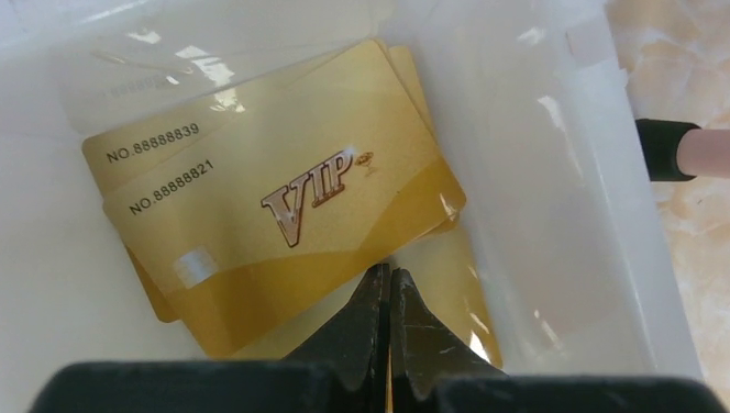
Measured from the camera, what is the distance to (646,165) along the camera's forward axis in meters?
0.14

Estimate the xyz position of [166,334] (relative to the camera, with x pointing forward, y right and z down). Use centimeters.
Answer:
(14.2, -5.9, 3.8)

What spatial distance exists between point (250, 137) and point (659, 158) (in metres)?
0.12

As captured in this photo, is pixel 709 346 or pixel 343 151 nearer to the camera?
pixel 343 151

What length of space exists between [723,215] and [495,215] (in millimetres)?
88

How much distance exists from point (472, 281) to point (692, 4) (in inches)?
4.74

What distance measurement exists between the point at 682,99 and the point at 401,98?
0.340 feet

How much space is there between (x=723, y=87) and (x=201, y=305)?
184mm

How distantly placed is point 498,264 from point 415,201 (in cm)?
4.4

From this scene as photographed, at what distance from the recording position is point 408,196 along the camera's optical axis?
5.18 inches

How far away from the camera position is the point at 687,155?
13.0 cm

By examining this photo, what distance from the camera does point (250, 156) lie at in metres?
0.13

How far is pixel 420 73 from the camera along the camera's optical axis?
0.15m

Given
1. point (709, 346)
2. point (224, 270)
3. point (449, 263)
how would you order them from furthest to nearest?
1. point (709, 346)
2. point (449, 263)
3. point (224, 270)

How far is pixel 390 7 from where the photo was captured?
145 millimetres

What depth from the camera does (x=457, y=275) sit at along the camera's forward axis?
0.486 ft

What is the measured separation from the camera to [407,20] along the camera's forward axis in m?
0.15

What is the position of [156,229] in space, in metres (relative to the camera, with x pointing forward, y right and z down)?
(0.123, -0.053, 0.006)

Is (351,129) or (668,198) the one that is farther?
(668,198)

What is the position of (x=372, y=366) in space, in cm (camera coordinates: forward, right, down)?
(7.6, 0.1, 2.6)

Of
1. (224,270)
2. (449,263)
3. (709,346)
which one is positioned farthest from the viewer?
(709,346)

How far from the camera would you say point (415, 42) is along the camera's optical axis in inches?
5.85
